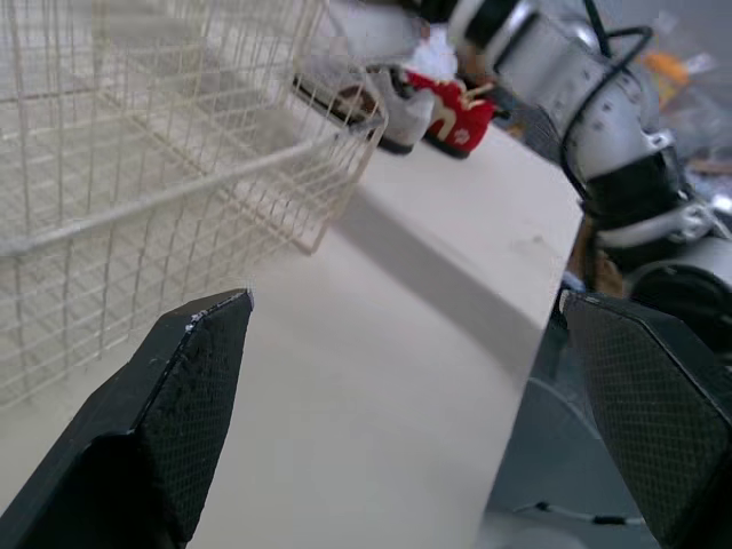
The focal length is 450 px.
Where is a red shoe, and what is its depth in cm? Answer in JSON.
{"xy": [461, 117], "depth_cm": 51.3}
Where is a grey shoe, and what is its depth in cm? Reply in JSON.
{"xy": [413, 113], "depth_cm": 45.0}
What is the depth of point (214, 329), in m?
0.079
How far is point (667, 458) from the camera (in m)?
0.068
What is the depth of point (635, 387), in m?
0.076
